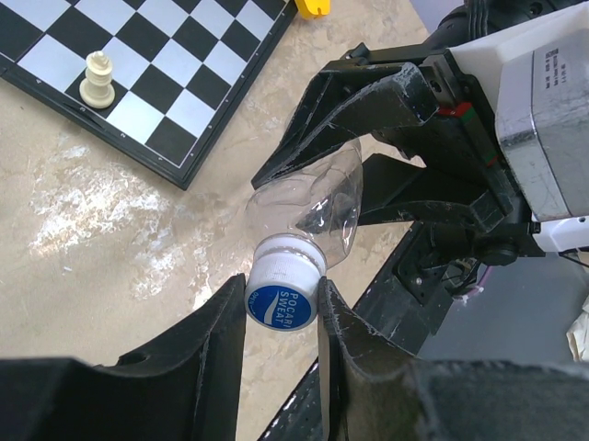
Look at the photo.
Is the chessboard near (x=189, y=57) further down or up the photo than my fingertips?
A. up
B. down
A
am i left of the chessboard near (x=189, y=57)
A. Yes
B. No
B
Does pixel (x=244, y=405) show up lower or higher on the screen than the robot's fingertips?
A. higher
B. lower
B
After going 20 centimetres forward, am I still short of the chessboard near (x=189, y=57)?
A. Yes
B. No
A
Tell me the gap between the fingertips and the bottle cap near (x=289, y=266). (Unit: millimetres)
14 millimetres
